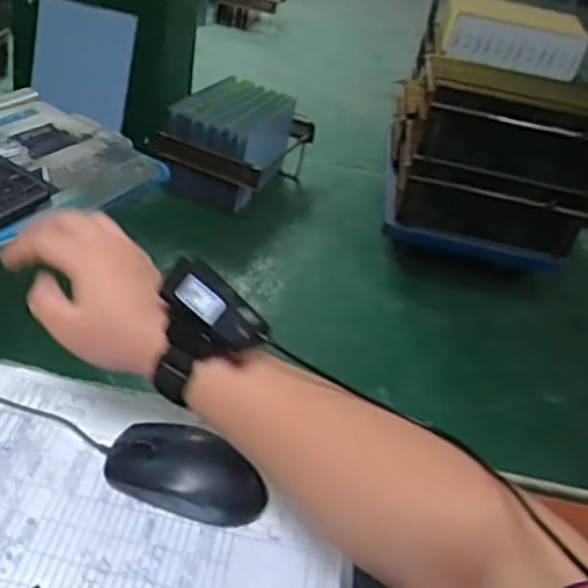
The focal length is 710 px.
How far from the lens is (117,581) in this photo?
0.439m

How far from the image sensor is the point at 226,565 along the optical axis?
0.461 metres

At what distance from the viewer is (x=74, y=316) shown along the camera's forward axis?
44.1 centimetres

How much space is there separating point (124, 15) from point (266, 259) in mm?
949

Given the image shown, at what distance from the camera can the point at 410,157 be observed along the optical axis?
2221 millimetres

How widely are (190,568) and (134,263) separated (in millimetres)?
197

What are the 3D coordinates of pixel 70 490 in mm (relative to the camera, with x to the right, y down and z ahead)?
(-153, 133, 483)

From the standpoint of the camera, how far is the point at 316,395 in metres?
0.424

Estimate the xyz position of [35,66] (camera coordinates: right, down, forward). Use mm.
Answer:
(-890, -782, 2351)

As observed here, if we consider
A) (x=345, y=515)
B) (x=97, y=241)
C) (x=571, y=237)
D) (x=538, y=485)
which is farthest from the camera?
(x=571, y=237)

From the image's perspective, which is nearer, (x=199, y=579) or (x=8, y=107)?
(x=199, y=579)

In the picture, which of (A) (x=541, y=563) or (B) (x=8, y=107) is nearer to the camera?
(A) (x=541, y=563)

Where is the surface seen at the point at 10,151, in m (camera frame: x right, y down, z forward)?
(-0.262, -0.132, 0.634)

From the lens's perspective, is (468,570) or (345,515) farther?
(345,515)

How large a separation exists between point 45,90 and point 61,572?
2.258 meters

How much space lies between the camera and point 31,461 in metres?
0.493

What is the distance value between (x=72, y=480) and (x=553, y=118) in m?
1.798

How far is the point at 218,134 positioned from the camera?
243.8 cm

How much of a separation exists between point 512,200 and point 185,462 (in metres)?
1.866

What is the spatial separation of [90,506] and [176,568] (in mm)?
73

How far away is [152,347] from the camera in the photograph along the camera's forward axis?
17.13 inches

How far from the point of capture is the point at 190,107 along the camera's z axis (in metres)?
2.452

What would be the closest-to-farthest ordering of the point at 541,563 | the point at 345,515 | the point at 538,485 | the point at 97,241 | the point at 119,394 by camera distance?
1. the point at 541,563
2. the point at 345,515
3. the point at 97,241
4. the point at 119,394
5. the point at 538,485
